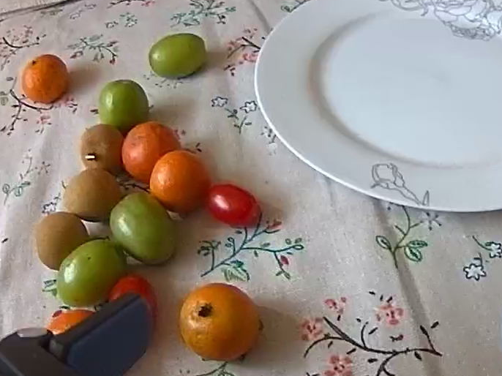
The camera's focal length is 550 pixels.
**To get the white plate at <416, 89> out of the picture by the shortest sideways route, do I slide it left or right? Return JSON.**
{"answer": "right"}

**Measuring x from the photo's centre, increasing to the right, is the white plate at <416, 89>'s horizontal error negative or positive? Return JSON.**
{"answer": "positive"}

